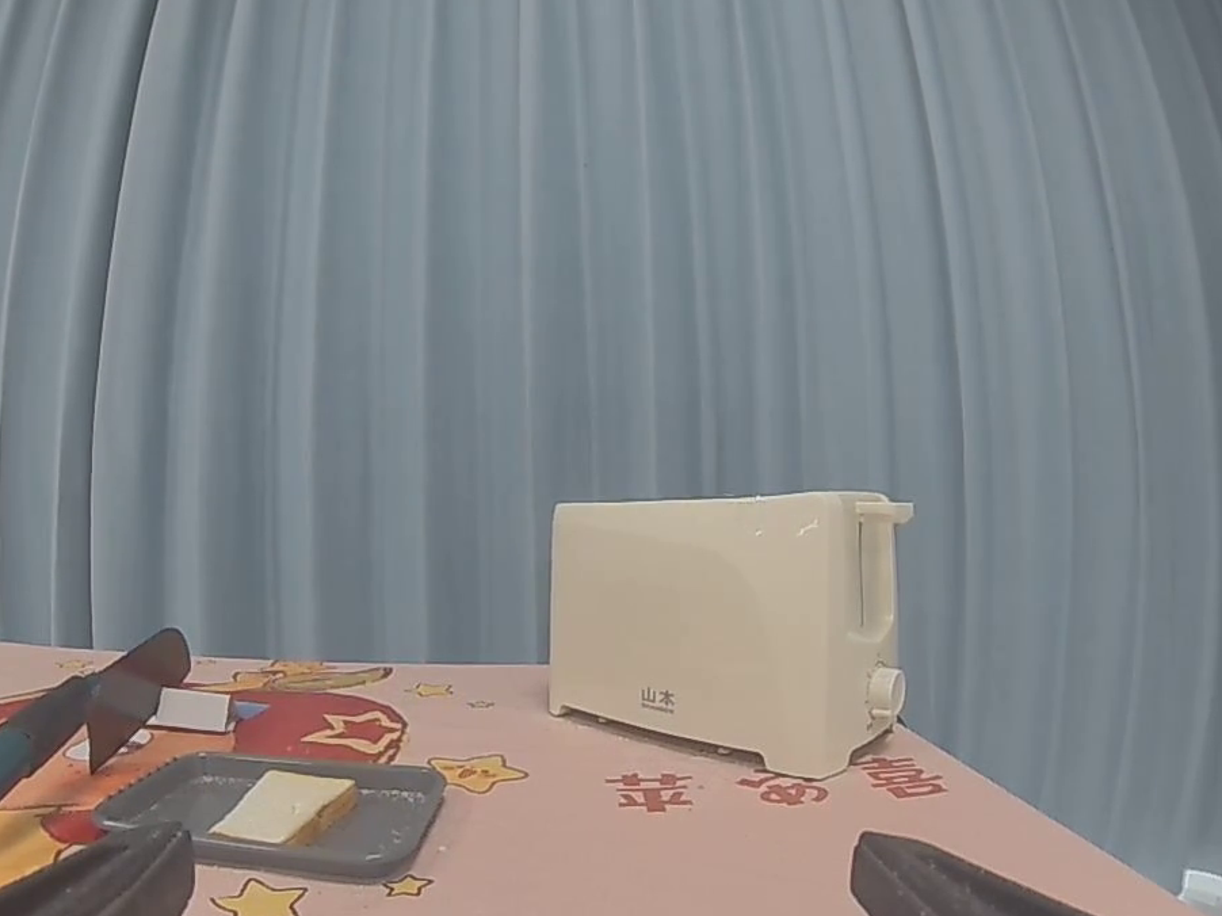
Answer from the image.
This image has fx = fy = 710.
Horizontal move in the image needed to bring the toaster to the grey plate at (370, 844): left.
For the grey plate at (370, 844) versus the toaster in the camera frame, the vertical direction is down.
